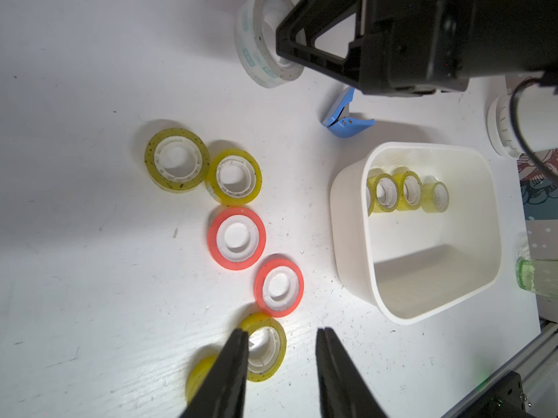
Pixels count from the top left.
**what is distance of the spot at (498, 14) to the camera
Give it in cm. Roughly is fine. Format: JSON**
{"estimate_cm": 8}

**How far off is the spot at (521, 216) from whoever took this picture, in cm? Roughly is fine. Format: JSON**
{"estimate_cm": 48}

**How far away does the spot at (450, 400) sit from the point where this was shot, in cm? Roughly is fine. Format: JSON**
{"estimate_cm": 34}

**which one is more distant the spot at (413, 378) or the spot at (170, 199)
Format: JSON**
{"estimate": "spot at (413, 378)"}

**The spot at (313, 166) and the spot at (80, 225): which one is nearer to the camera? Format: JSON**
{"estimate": "spot at (80, 225)"}

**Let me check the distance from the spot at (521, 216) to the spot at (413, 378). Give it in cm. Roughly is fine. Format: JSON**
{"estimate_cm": 42}

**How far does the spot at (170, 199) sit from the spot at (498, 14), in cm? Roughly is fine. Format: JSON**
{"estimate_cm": 21}

